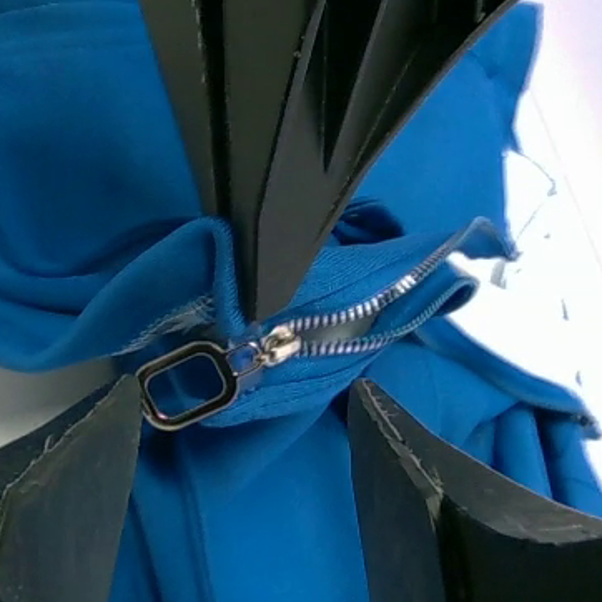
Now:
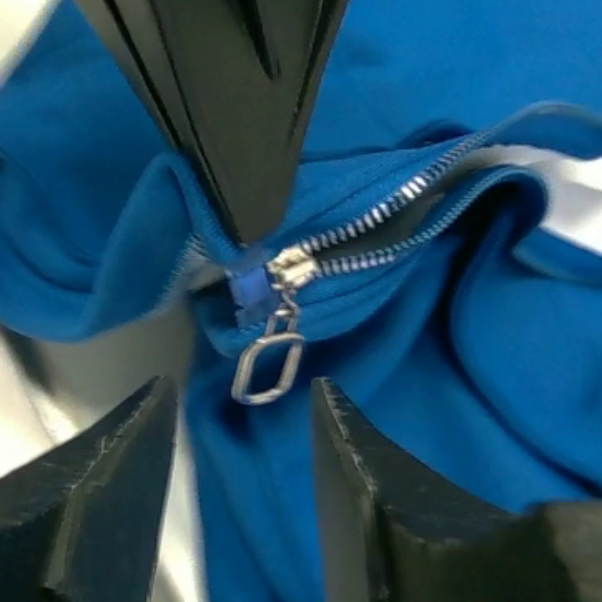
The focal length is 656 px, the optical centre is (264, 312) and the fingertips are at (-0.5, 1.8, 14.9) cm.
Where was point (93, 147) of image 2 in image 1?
[47, 131]
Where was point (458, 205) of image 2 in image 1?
[432, 306]
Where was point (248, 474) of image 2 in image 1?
[172, 517]
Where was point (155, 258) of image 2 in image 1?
[148, 306]
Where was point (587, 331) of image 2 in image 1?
[445, 400]
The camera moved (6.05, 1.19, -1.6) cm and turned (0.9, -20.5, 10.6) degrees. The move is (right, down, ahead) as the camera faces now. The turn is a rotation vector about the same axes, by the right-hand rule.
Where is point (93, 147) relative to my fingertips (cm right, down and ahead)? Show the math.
In image 1: (47, 131)
Lens distortion: small
Corrected for the turn = (47, 131) rotated by (-0.9, 20.5, -10.6) degrees = (262, 171)
Parallax in x = 262 − 93 = 169 px
Pixels from centre = 262 − 264 = -2 px
Depth = (focal length × move right − pixels from centre × move ahead) / parallax = (656 × 6.05 − (-2) × (-1.6)) / 169 = (3968.8 − 3.2) / 169 = 3965.6 / 169 = 23.5 cm
Right of the camera = (x − centre x) × depth / focal length = (93 − 264) × 23.5 / 656 = -6.1 cm
Down from the camera = (y − centre y) × depth / focal length = (147 − 312) × 23.5 / 656 = -5.9 cm
From the fingertips = (right, down, depth) − fingertips = (-6.1, -5.9, 23.5) − (-0.5, 1.8, 14.9) = (-5.6, -7.7, 8.6) cm
Between the fingers? no
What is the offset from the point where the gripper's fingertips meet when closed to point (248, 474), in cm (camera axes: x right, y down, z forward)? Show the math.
In image 1: (172, 517)
Lens distortion: small
Corrected for the turn = (172, 517) rotated by (-0.9, 20.5, -10.6) degrees = (451, 525)
Parallax in x = 451 − 248 = 203 px
Pixels from centre = 451 − 264 = 187 px
Depth = (focal length × move right − pixels from centre × move ahead) / parallax = (656 × 6.05 − 187 × (-1.6)) / 203 = (3968.8 − (-299.2)) / 203 = 4268 / 203 = 21.0 cm
Right of the camera = (x − centre x) × depth / focal length = (248 − 264) × 21.0 / 656 = -0.5 cm
Down from the camera = (y − centre y) × depth / focal length = (474 − 312) × 21.0 / 656 = 5.2 cm
From the fingertips = (right, down, depth) − fingertips = (-0.5, 5.2, 21.0) − (-0.5, 1.8, 14.9) = (0.0, 3.4, 6.1) cm
Between the fingers? no
